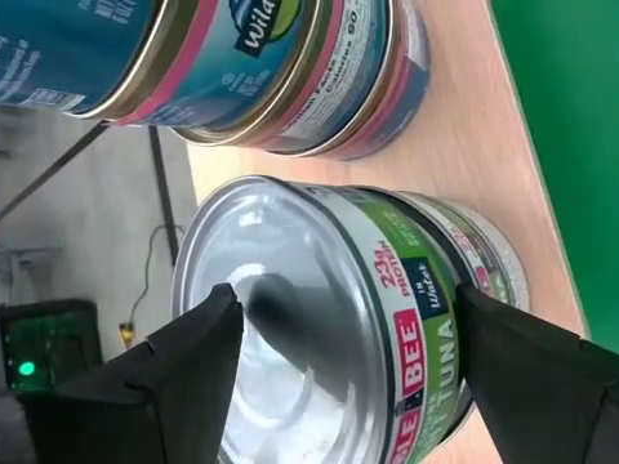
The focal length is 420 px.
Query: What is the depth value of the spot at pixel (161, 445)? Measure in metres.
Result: 0.061 metres.
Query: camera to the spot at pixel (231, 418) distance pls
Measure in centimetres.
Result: Depth: 11.3 centimetres.
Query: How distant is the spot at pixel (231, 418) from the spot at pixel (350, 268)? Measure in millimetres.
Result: approx 58 millimetres
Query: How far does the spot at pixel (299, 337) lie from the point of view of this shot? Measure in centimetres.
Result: Looks like 9.7 centimetres.
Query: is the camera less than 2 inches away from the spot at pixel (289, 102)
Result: No.
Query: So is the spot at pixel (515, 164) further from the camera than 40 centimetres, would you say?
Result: No.
